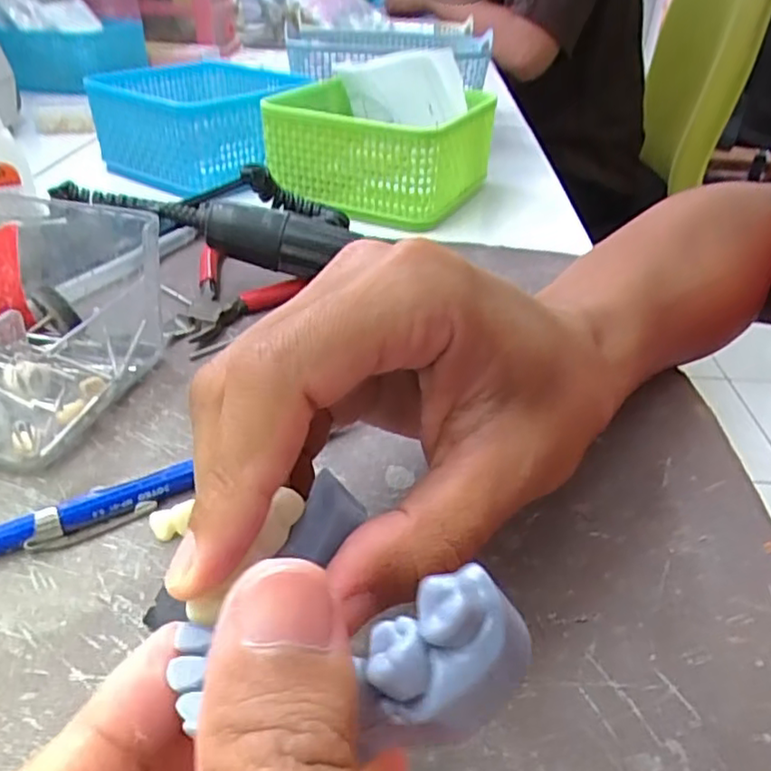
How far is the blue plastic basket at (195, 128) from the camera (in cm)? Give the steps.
Edge pixels: (88, 105), (307, 80)
Real size: about 16.7 cm
Size in pixels = sqrt((307 - 88)^2 + (105 - 80)^2) = 220 px
Focal length: about 650 px
Distance from the camera = focal length * real size / size in pixels = 650 * 16.7 / 220 = 49.3 cm
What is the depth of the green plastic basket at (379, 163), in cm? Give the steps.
Edge pixels: (263, 142), (489, 160)
Real size: about 15.9 cm
Size in pixels = sqrt((489 - 263)^2 + (160 - 142)^2) = 227 px
Distance from the camera = focal length * real size / size in pixels = 650 * 15.9 / 227 = 45.5 cm
